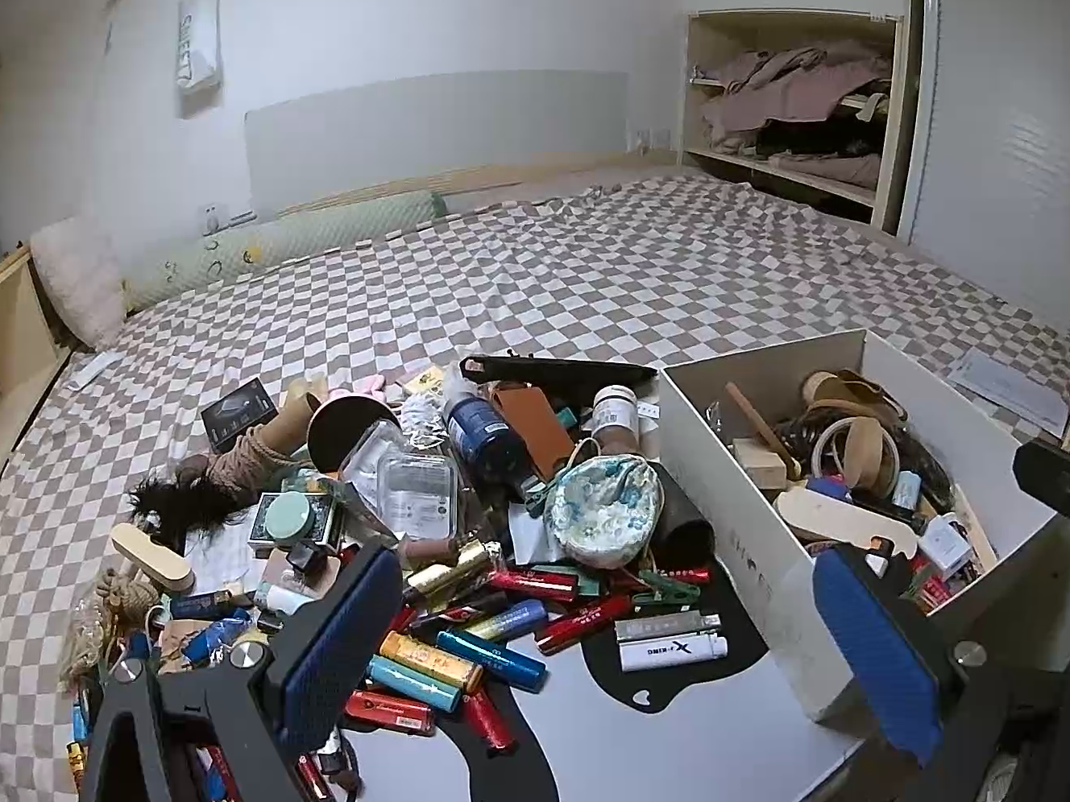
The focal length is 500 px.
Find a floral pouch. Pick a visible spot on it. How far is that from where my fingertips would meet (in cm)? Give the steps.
Where the fingertips would meet: pixel (602, 536), depth ≈ 13.1 cm
Floral pouch: pixel (603, 511), depth ≈ 39.4 cm
Ahead = object depth - fingertip depth = 39.4 - 13.1 = 26.3 cm
Right of the fingertips ≈ 0.1 cm
Down from the fingertips ≈ 4.9 cm
Distance = √(ahead² + right² + down²) = √(26.3² + 0.1² + 4.9²) = 26.8 cm
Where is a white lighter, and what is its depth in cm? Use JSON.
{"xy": [672, 651], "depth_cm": 32.3}
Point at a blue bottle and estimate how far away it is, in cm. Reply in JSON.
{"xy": [483, 436], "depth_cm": 40.4}
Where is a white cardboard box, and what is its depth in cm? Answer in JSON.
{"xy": [738, 565], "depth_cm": 35.9}
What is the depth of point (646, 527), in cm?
37.5
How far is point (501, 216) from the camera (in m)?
1.177
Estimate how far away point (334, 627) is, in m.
0.079
